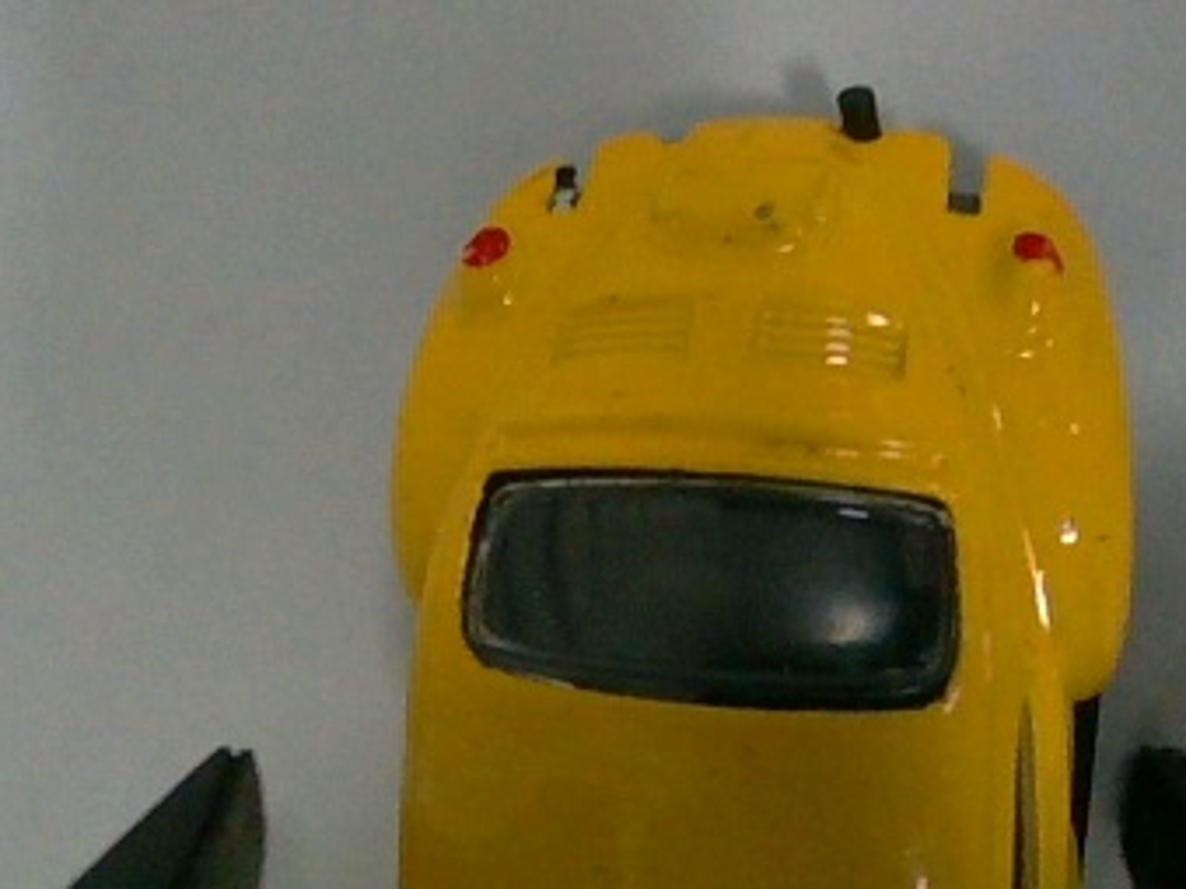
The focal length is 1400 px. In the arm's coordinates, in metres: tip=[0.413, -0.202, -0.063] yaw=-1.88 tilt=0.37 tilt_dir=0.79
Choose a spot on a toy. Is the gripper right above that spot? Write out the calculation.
Toy: pixel (750, 796)
Where the gripper would land: (666, 758)
Error right in the picture ≈ 0.009 m
Error up in the picture ≈ 0.013 m, after correcting for the viewing angle (in raw pixels, the point is below the landing spot)
Picture right, in the arm's axes = (cos(yaw), sin(yaw)) = (cos(-1.88), sin(-1.88)) = (-0.304, -0.953)
Picture up, in the arm's axes = (-sin(yaw), cos(yaw)) = (0.953, -0.304)
Move = error right × picture right + error up × picture up = 0.009 × (-0.304, -0.953) + 0.013 × (0.953, -0.304) = (0.010, -0.013) m
Goal = tip + move = (0.413, -0.202) + (0.010, -0.013) = (0.423, -0.215) m
Length of the move = √(0.010² + (-0.013)²) = 0.016 m
Lined up (within 0.02 m)? 0.016 < 0.02, so yes
